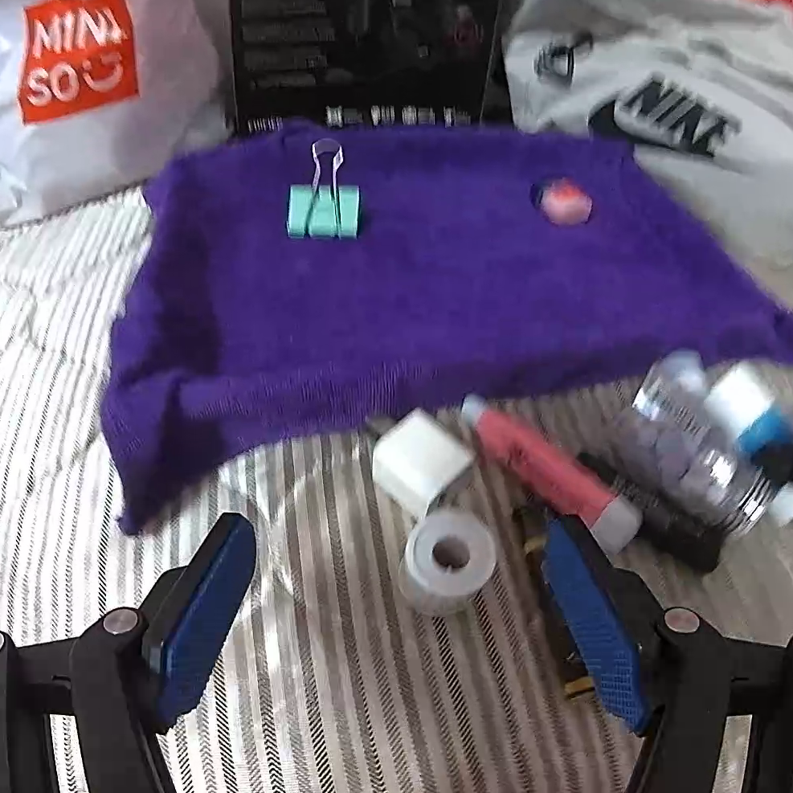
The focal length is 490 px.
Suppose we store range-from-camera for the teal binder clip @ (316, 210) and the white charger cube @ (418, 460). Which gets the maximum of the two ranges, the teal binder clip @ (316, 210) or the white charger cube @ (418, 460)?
The teal binder clip.
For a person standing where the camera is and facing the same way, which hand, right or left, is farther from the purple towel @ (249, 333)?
Right.
